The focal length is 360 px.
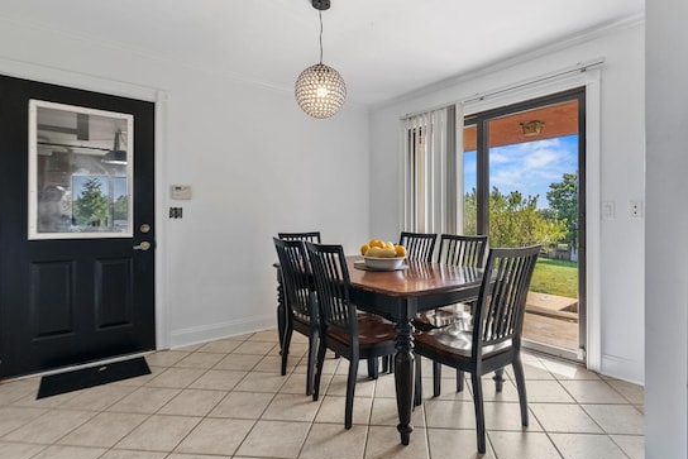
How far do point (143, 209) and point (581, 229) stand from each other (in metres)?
3.54

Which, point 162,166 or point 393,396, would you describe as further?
point 162,166

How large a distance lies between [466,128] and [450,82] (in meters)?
0.47

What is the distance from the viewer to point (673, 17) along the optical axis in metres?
1.25

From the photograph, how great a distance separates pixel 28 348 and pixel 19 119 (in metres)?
1.62

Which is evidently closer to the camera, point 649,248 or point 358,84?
point 649,248

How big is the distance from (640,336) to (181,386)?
310cm

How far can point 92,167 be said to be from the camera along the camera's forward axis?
295 cm

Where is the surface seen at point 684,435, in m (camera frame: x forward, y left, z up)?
(1.24, -1.21, -0.73)

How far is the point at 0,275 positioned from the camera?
2.64 metres

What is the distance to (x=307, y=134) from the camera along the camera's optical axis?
4061 mm

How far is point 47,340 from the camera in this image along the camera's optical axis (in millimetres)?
2808

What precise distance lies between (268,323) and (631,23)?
3.89 meters

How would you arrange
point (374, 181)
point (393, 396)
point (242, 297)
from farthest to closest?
1. point (374, 181)
2. point (242, 297)
3. point (393, 396)

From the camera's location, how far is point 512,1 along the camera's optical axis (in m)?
2.17

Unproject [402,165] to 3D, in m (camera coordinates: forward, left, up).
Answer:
(4.07, -0.68, 0.73)

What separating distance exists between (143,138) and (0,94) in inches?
34.1

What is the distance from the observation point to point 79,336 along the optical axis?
292 centimetres

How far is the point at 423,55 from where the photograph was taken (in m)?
3.00

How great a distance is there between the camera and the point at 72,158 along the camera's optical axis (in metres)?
2.88

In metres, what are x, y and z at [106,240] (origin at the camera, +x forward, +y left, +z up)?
(3.00, 1.87, -0.09)

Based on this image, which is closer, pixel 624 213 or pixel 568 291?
pixel 624 213

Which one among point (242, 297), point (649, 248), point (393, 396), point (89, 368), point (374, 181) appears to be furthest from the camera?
point (374, 181)
